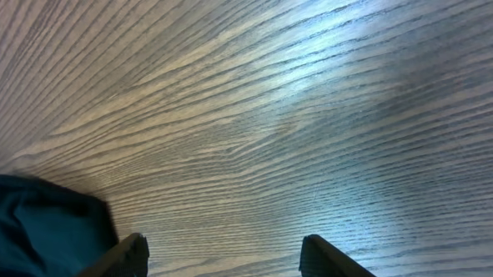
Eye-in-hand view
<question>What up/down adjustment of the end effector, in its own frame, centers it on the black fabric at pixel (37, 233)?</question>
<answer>14.0 cm down</answer>
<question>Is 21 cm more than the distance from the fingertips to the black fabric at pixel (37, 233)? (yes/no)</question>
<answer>No</answer>
